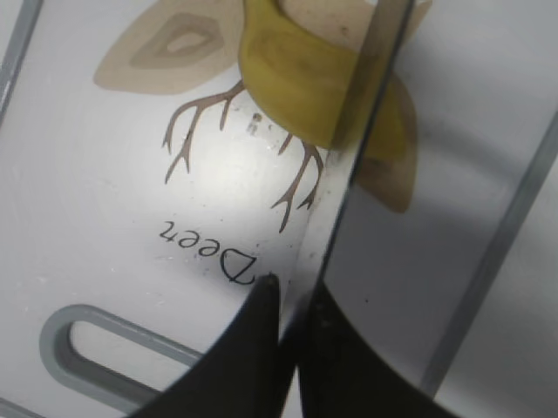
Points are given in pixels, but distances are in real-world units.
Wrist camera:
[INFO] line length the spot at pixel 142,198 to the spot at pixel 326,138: 0.08 metres
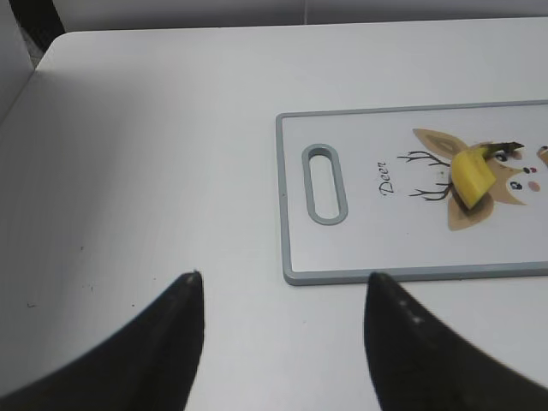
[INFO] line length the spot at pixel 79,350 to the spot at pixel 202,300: 0.28 metres
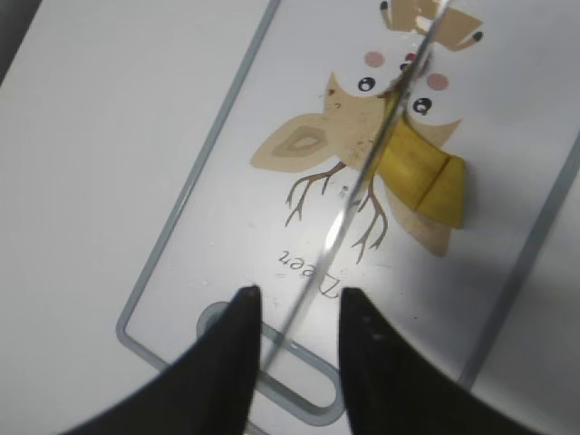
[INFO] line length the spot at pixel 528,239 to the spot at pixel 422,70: 0.12 metres
